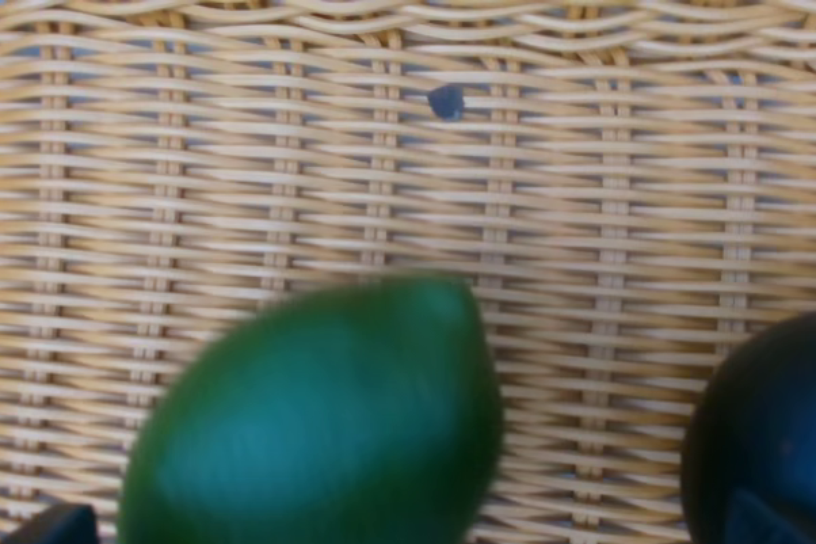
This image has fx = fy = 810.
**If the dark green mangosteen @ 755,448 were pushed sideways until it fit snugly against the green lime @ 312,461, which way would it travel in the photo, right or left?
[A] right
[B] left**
B

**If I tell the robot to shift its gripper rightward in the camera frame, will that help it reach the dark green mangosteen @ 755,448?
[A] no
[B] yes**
B

